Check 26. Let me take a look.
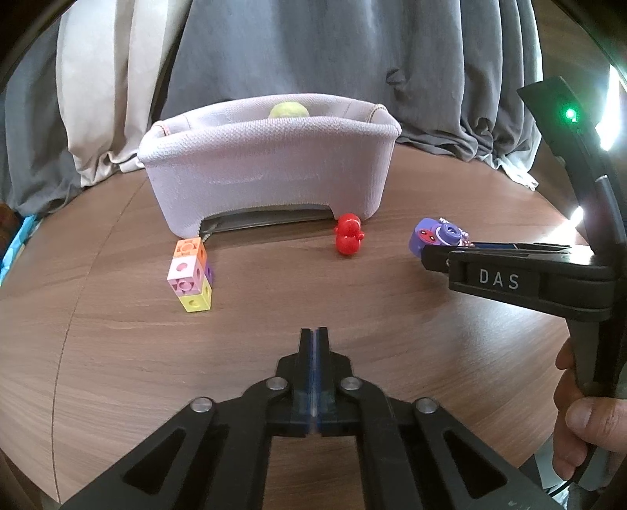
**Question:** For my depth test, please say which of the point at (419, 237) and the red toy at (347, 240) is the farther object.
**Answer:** My answer is the red toy at (347, 240).

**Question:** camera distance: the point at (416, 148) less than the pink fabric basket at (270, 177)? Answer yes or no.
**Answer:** no

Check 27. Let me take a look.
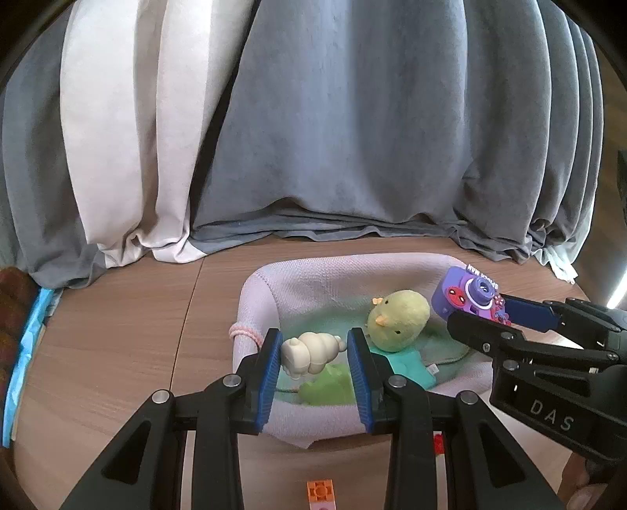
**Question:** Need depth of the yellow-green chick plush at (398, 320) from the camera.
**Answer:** Somewhere near 7.5 inches.

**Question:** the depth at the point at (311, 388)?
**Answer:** 7.3 inches, roughly.

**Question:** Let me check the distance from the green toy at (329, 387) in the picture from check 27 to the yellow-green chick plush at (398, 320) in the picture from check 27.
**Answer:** Straight line: 3.1 inches.

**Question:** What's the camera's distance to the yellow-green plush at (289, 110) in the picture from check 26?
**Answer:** About 8.0 inches.

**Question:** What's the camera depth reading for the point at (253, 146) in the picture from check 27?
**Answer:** The point at (253, 146) in the picture from check 27 sits about 11.2 inches away.

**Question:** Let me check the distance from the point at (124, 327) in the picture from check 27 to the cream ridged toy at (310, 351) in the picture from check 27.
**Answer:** Looks like 13.3 inches.

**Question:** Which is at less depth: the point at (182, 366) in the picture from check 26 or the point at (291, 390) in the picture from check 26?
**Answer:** The point at (291, 390) in the picture from check 26 is closer.

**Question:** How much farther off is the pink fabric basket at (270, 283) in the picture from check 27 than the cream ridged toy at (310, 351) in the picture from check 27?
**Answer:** Roughly 4.0 inches farther from the camera.

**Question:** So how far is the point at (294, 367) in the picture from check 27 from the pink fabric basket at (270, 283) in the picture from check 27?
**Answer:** They're about 4.5 inches apart.

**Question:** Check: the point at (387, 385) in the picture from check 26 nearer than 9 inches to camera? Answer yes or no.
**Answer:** yes

